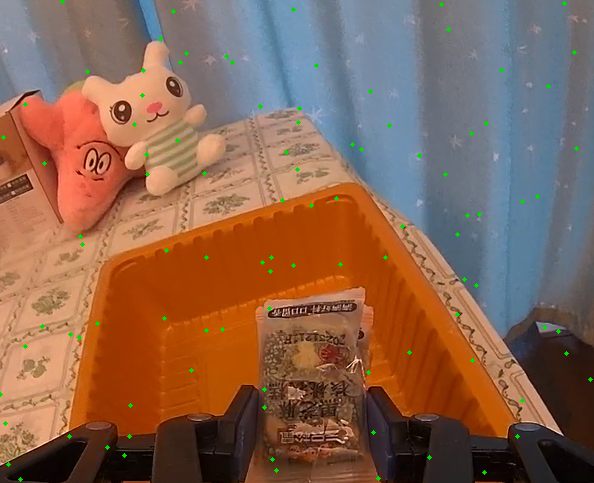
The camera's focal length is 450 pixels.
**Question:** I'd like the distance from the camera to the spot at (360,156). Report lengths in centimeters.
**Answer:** From the look of it, the spot at (360,156) is 86.4 cm from the camera.

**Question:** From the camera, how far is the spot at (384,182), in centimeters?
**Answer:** The spot at (384,182) lies at roughly 89.3 cm from the camera.

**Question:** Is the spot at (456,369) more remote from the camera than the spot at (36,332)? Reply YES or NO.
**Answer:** NO

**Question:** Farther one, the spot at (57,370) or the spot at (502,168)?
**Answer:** Of the spot at (57,370) and the spot at (502,168), the more distant from the viewpoint is the spot at (502,168).

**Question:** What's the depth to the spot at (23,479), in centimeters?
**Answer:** The estimated depth of the spot at (23,479) from the camera is 6.5 cm.

